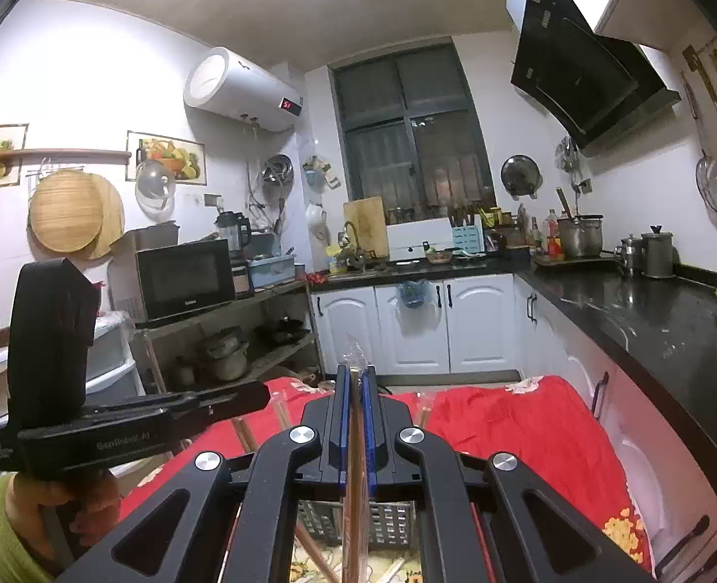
nearer item, the spot at pixel (x=325, y=77) vs the spot at pixel (x=144, y=366) ... The spot at pixel (x=144, y=366).
lens-to-spot at pixel (x=361, y=122) distance ... 233 centimetres.
the spot at pixel (x=441, y=51) camera range ... 193 centimetres.
the spot at pixel (x=259, y=249) depth estimate ... 177 centimetres.
